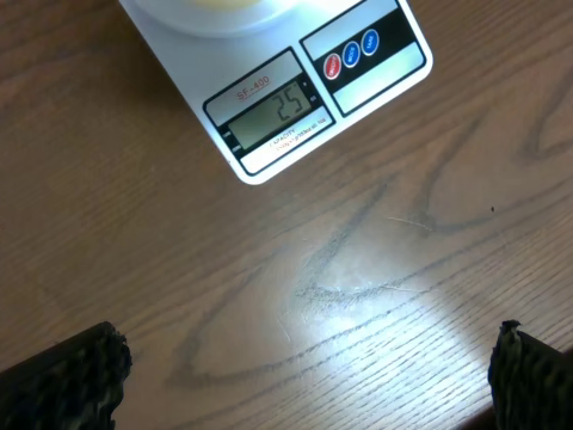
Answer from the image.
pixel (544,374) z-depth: 2.8 inches
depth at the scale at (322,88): 9.7 inches
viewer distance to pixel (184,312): 11.1 inches
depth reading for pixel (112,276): 10.9 inches
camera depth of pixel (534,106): 10.5 inches
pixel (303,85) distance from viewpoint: 9.7 inches
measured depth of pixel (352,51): 9.6 inches
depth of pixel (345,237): 10.9 inches
